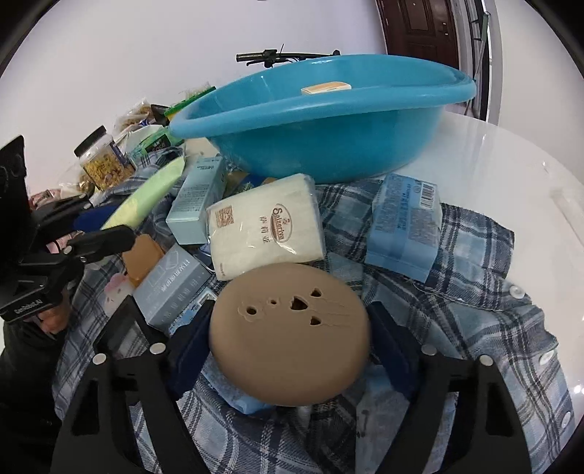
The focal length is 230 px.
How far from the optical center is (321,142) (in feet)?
0.446

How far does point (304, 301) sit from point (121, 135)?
28.86 inches

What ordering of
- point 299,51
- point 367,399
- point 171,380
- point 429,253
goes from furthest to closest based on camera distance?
point 299,51
point 429,253
point 367,399
point 171,380

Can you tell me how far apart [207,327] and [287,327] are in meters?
0.037

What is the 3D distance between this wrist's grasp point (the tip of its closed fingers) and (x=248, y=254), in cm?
4.0

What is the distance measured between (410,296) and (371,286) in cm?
2.5

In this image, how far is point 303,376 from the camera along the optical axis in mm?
76

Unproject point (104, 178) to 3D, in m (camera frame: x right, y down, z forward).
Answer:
(-0.408, -0.142, 0.348)

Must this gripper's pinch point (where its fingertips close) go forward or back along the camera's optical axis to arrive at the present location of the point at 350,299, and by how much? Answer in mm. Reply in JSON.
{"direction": "back", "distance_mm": 21}

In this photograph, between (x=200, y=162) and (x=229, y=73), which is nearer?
(x=200, y=162)

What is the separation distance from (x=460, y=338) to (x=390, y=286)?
0.177 ft

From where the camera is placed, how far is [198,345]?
82 mm

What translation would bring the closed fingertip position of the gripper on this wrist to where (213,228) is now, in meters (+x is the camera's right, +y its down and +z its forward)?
(-0.052, -0.047, 0.013)

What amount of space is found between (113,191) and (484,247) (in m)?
0.445

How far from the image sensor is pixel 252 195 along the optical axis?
141 millimetres

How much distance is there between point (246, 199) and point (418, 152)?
164mm

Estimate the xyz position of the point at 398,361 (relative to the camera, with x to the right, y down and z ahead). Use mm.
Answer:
(41, 45, 70)

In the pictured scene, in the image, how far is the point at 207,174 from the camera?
16.7 cm

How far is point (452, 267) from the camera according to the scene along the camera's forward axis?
0.378 feet

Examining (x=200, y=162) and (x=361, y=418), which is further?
(x=200, y=162)

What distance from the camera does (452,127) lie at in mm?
229

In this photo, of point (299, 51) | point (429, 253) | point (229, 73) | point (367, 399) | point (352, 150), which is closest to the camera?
point (367, 399)

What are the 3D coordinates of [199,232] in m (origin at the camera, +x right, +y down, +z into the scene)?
(-0.063, -0.008, 0.145)

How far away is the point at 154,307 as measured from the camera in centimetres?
13.6

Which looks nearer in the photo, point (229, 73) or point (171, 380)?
point (171, 380)

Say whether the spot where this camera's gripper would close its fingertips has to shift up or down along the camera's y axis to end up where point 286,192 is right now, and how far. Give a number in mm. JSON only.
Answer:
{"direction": "up", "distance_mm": 68}

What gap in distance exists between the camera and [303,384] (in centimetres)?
7.3
